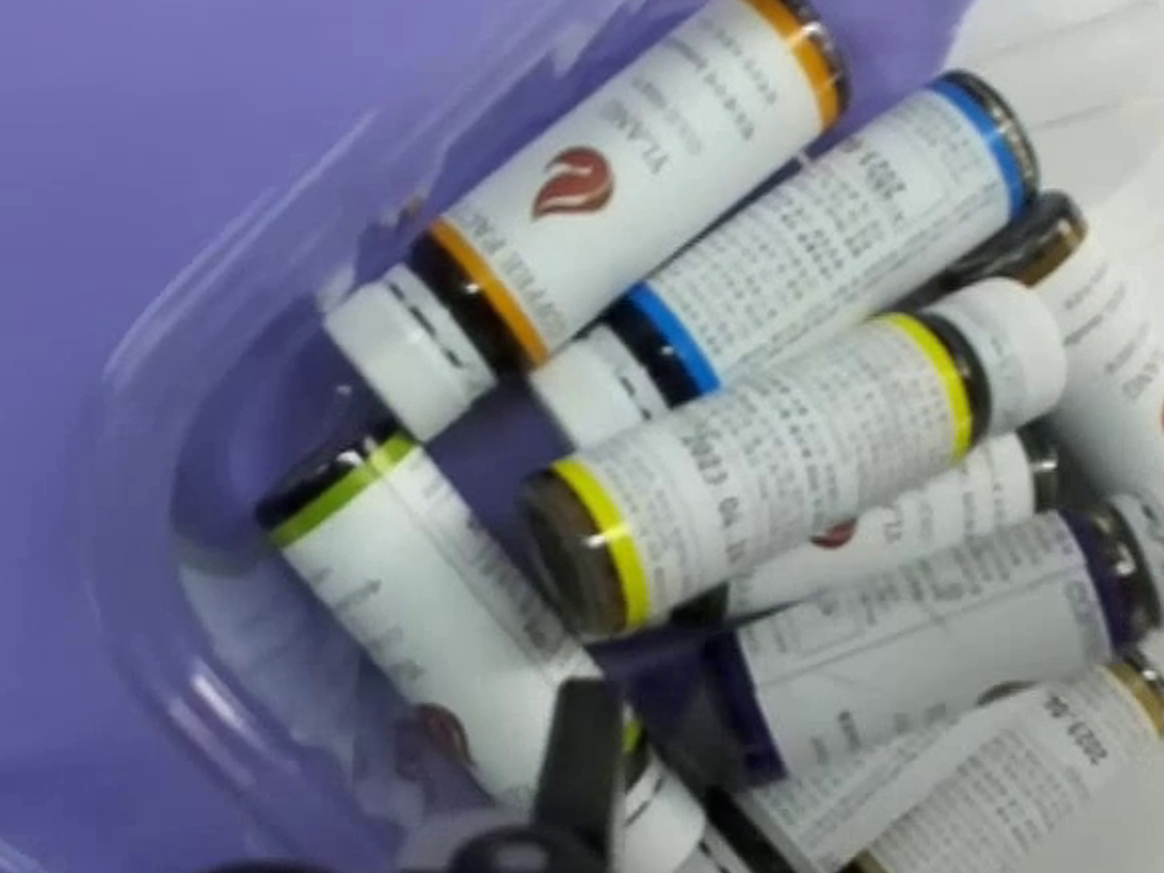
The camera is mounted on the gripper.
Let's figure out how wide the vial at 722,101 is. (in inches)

~0.9in.

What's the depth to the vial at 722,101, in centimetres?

~19.7cm.

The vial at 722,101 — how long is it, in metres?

~0.078m.

